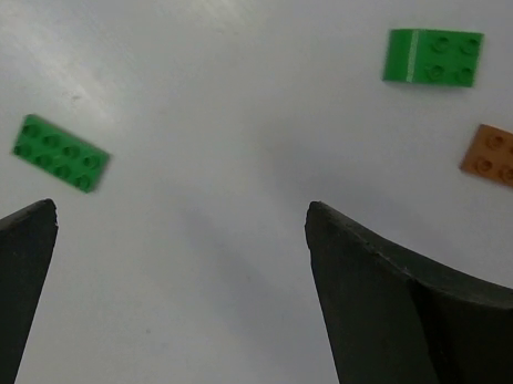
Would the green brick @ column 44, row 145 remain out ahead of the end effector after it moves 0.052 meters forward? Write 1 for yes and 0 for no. 1
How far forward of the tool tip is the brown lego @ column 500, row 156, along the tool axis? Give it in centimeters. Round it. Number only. 10
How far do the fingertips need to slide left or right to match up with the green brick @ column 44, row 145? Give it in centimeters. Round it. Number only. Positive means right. -10
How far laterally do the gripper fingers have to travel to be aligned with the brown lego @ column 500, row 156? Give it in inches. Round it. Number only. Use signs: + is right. 8
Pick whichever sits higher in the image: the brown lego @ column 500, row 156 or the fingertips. the brown lego @ column 500, row 156
